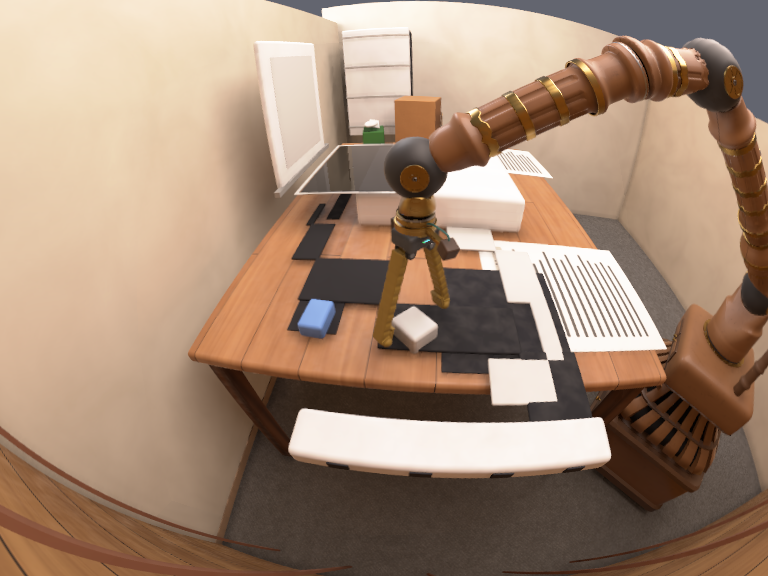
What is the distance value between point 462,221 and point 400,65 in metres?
1.44

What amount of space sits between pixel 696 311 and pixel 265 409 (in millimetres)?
1509

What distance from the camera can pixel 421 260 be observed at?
88.6 centimetres

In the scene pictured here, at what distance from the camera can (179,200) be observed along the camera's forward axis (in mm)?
745

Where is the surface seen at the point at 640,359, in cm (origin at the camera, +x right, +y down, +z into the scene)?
(61.7, 17.2, 56.7)

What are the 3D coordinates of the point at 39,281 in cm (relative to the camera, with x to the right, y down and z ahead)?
(-64.6, -1.2, 33.2)

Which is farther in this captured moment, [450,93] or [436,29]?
[450,93]

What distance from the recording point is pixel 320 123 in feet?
4.19

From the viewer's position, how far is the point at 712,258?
130.5cm

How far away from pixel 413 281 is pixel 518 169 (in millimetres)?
1095

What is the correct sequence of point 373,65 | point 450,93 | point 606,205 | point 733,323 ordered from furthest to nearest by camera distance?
1. point 606,205
2. point 450,93
3. point 373,65
4. point 733,323

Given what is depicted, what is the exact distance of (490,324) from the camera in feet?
2.21

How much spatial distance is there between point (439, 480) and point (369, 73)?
91.15 inches

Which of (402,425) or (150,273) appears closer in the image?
(402,425)

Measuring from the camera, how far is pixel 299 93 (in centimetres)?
100.5

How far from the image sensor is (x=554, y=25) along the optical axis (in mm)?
1595

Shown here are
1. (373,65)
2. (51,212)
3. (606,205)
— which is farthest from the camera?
(606,205)

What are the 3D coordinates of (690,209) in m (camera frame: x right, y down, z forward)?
(2.303, -0.590, 1.506)

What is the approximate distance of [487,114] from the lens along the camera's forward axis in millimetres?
353

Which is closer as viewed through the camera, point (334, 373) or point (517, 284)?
point (334, 373)

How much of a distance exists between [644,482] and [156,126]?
198.7 centimetres

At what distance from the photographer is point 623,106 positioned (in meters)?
1.87

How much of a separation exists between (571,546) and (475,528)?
0.41m
